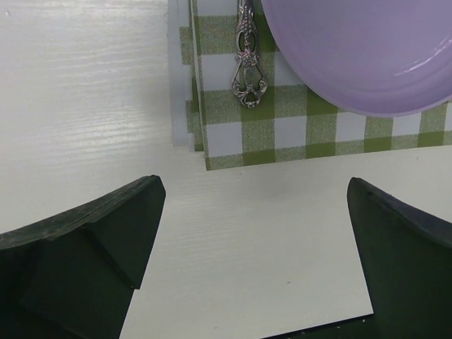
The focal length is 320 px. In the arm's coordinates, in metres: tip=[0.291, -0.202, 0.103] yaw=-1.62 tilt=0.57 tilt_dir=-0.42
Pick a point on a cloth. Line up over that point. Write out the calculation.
Cloth: pixel (244, 136)
Where the gripper would land: (231, 126)
Offset right in the picture: about 0.009 m
Offset up in the picture: about -0.009 m
Picture right, in the arm's axes = (cos(yaw), sin(yaw)) = (cos(-1.62), sin(-1.62)) = (-0.049, -0.999)
Picture up, in the arm's axes = (-sin(yaw), cos(yaw)) = (0.999, -0.049)
Move = offset right * picture right + offset up * picture up = 0.009 * (-0.049, -0.999) + (-0.009) * (0.999, -0.049) = (-0.009, -0.009) m
Target = tip + move = (0.291, -0.202) + (-0.009, -0.009) = (0.282, -0.211) m
Length of the move = sqrt((-0.009)^2 + (-0.009)^2) = 0.013 m
Lined up already (within 0.02 m)? 0.013 < 0.02, so yes
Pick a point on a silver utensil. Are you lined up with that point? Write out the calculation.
Silver utensil: pixel (244, 38)
Where the gripper would land: (231, 126)
Offset right in the picture: about 0.010 m
Offset up in the picture: about 0.061 m
Picture right, in the arm's axes = (cos(yaw), sin(yaw)) = (cos(-1.62), sin(-1.62)) = (-0.049, -0.999)
Picture up, in the arm's axes = (-sin(yaw), cos(yaw)) = (0.999, -0.049)
Move = offset right * picture right + offset up * picture up = 0.010 * (-0.049, -0.999) + 0.061 * (0.999, -0.049) = (0.060, -0.013) m
Target = tip + move = (0.291, -0.202) + (0.060, -0.013) = (0.351, -0.215) m
Length of the move = sqrt(0.060^2 + (-0.013)^2) = 0.061 m
Lined up (within 0.02 m)? 0.061 >= 0.02, so no
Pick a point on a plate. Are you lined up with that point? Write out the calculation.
Plate: pixel (382, 30)
Where the gripper would land: (231, 126)
Offset right in the picture: about 0.108 m
Offset up in the picture: about 0.065 m
Picture right, in the arm's axes = (cos(yaw), sin(yaw)) = (cos(-1.62), sin(-1.62)) = (-0.049, -0.999)
Picture up, in the arm's axes = (-sin(yaw), cos(yaw)) = (0.999, -0.049)
Move = offset right * picture right + offset up * picture up = 0.108 * (-0.049, -0.999) + 0.065 * (0.999, -0.049) = (0.060, -0.111) m
Target = tip + move = (0.291, -0.202) + (0.060, -0.111) = (0.351, -0.313) m
Length of the move = sqrt(0.060^2 + (-0.111)^2) = 0.126 m
Lined up (within 0.02 m)? 0.126 >= 0.02, so no
